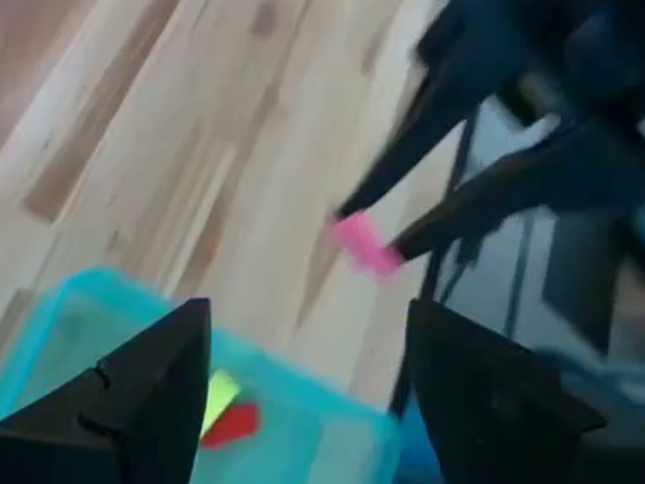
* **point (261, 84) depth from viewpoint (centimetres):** 41.6
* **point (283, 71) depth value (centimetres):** 43.3
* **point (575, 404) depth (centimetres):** 6.9
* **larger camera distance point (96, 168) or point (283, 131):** point (283, 131)
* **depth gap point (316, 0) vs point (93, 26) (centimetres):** 13.7
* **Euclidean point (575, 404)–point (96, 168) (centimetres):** 31.2
